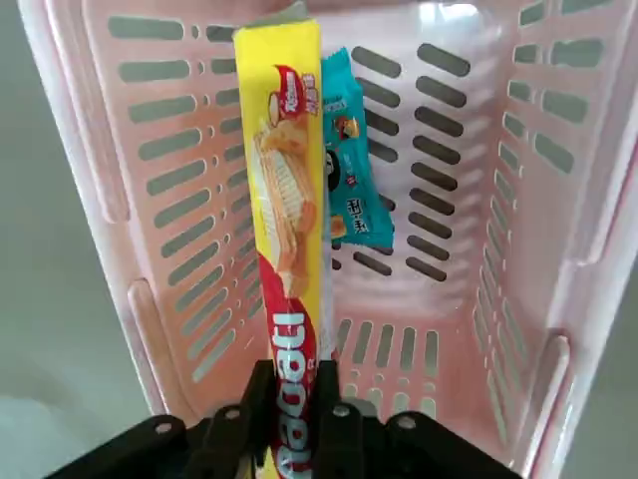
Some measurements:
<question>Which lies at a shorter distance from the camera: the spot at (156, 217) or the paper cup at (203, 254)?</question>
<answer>not in view</answer>
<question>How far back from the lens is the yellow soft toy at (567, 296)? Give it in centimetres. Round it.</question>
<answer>not in the image</answer>
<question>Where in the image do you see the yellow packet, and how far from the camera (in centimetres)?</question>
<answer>(289, 239), 11 centimeters</answer>
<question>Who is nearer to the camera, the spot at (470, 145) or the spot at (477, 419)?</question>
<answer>the spot at (477, 419)</answer>
